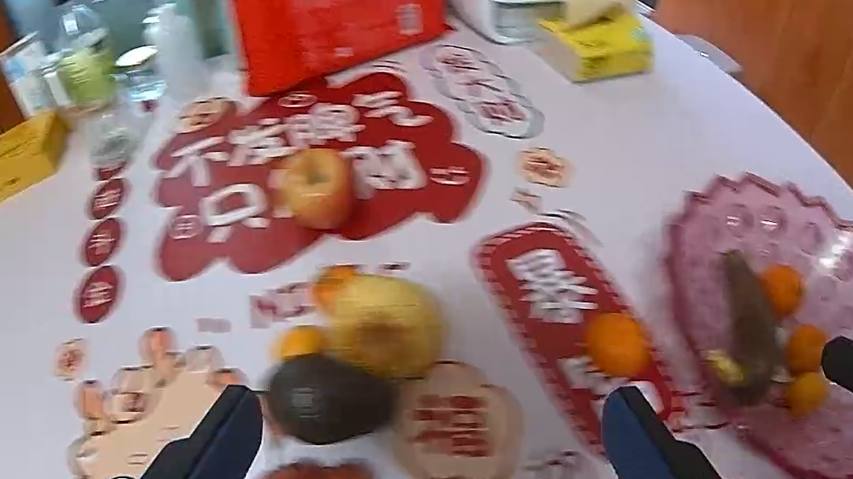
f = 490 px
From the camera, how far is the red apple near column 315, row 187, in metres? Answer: 0.37 m
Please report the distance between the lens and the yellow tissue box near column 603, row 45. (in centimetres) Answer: 52 cm
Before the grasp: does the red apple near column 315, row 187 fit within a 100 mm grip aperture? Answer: Yes
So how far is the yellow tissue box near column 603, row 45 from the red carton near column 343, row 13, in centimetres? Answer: 32 cm
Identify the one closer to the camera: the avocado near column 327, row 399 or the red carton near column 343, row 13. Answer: The avocado
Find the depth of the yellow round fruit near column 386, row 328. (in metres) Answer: 0.28 m
